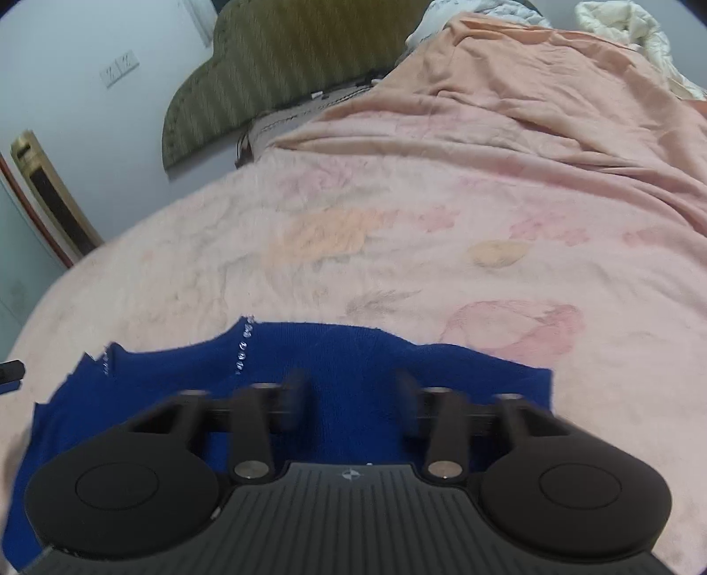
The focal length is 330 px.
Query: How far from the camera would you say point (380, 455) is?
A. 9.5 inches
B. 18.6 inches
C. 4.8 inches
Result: C. 4.8 inches
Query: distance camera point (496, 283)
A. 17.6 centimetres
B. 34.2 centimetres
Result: A. 17.6 centimetres
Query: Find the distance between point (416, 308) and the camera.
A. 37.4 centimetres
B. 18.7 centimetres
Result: B. 18.7 centimetres
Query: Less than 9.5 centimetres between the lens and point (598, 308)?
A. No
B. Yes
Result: A. No
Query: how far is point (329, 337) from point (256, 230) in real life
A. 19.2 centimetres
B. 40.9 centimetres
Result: A. 19.2 centimetres
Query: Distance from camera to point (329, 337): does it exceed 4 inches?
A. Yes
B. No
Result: A. Yes
